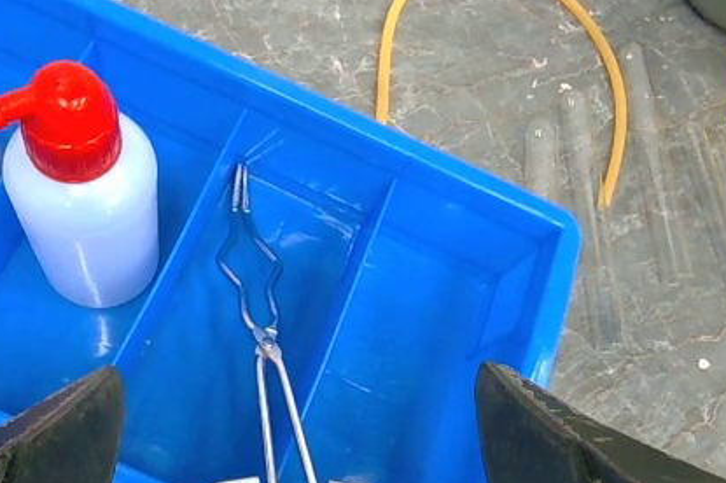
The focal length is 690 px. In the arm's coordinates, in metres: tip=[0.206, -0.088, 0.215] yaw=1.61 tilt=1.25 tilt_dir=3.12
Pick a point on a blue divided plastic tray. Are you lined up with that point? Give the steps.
Blue divided plastic tray: pixel (427, 268)
Where the gripper would land if it went straight down: (223, 479)
Offset right in the image ≈ 0.112 m
Offset up in the image ≈ 0.120 m
Image right, in the arm's axes = (cos(yaw), sin(yaw)) = (cos(1.61), sin(1.61)) = (-0.039, 0.999)
Image up, in the arm's axes = (-sin(yaw), cos(yaw)) = (-0.999, -0.039)
Move = offset right · image right + offset up · image up = 0.112 · (-0.039, 0.999) + 0.120 · (-0.999, -0.039) = (-0.124, 0.107) m
New position = tip + move = (0.206, -0.088) + (-0.124, 0.107) = (0.082, 0.019) m
Length of the move = √((-0.124)² + 0.107²) = 0.164 m
Lined up (within 0.02 m)? 0.164 ≥ 0.02, so no
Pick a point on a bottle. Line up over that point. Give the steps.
Bottle: pixel (77, 161)
Where the gripper would land if it went straight down: (223, 479)
Offset right in the image ≈ -0.065 m
Offset up in the image ≈ 0.094 m
Image right, in the arm's axes = (cos(yaw), sin(yaw)) = (cos(1.61), sin(1.61)) = (-0.039, 0.999)
Image up, in the arm's axes = (-sin(yaw), cos(yaw)) = (-0.999, -0.039)
Move = offset right · image right + offset up · image up = -0.065 · (-0.039, 0.999) + 0.094 · (-0.999, -0.039) = (-0.091, -0.069) m
New position = tip + move = (0.206, -0.088) + (-0.091, -0.069) = (0.115, -0.157) m
Length of the move = √((-0.091)² + (-0.069)²) = 0.114 m
Lined up before the move (within 0.02 m)? 0.114 ≥ 0.02, so no
